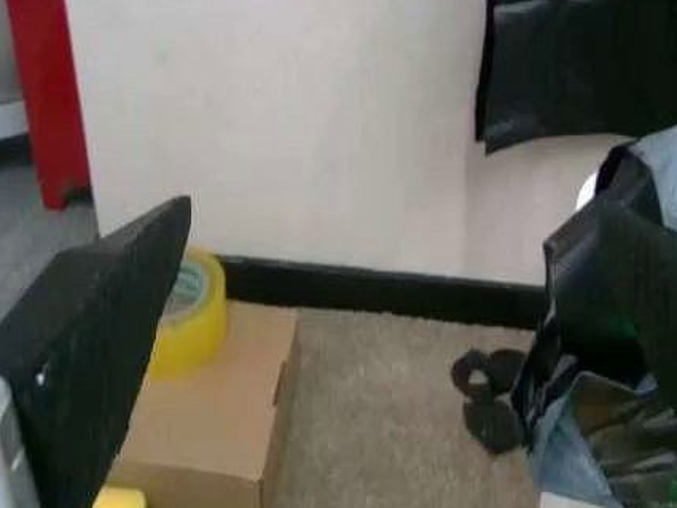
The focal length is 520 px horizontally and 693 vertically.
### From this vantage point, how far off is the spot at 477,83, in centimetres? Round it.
Roughly 57 centimetres.

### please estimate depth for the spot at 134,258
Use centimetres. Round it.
Approximately 10 centimetres.

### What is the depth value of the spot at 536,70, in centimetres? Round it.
I'd estimate 50 centimetres.

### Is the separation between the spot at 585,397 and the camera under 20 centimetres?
no

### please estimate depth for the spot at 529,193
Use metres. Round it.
It's 0.61 metres away.

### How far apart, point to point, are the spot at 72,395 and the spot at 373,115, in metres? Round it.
0.53 metres

